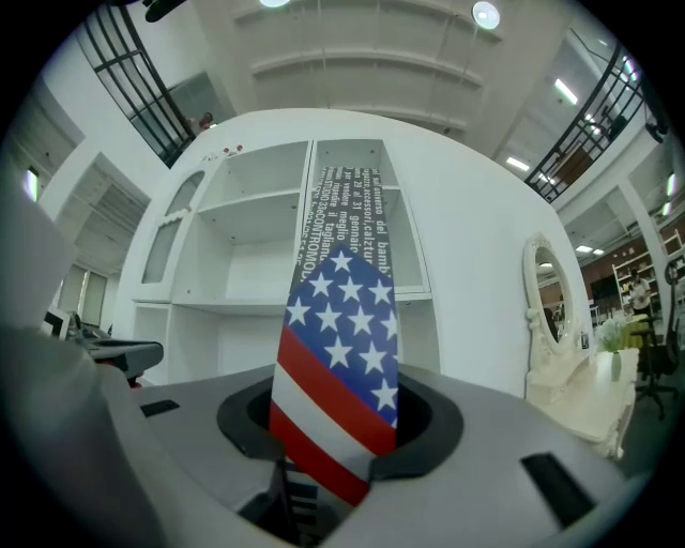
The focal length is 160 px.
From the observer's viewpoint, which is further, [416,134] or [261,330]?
[416,134]

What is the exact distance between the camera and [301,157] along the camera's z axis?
23.57 inches

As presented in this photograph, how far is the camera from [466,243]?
63.5 cm

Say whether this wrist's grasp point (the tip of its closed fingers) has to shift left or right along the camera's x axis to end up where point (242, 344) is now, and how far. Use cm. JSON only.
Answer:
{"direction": "left", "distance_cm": 37.1}

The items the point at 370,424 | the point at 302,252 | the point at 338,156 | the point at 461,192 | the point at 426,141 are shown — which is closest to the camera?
the point at 370,424

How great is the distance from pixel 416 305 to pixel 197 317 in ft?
2.238

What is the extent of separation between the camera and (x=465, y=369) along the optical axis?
46.8 cm

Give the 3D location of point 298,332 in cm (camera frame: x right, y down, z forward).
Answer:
(-2.2, 2.8, 7.6)

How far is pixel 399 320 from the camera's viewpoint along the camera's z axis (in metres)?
0.537

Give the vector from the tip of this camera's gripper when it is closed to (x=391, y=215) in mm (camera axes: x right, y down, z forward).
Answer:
(175, -260, 416)

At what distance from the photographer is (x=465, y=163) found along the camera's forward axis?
855mm

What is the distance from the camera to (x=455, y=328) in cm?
52.2

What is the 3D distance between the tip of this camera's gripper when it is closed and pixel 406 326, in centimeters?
43.8

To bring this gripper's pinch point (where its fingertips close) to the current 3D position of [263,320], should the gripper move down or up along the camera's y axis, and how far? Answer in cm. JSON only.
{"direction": "down", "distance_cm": 11.3}

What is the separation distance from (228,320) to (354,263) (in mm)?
678

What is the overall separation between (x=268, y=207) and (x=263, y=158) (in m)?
0.329

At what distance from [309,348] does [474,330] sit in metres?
0.718

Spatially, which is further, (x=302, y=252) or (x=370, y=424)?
(x=302, y=252)

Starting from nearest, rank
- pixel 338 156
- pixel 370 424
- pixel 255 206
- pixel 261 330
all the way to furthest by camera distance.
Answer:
1. pixel 370 424
2. pixel 255 206
3. pixel 261 330
4. pixel 338 156

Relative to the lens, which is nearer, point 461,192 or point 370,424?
point 370,424

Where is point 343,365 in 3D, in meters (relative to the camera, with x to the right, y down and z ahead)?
(0.000, 0.041, 0.069)

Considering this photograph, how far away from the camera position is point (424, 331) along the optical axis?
1.165 ft

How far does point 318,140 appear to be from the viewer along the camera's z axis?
0.526m

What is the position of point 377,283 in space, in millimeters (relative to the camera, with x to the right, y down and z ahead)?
(19, 4, 88)

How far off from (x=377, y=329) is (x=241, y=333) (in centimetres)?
64.5

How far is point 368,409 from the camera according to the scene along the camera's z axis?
6.1 centimetres

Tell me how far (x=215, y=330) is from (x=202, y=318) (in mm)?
83
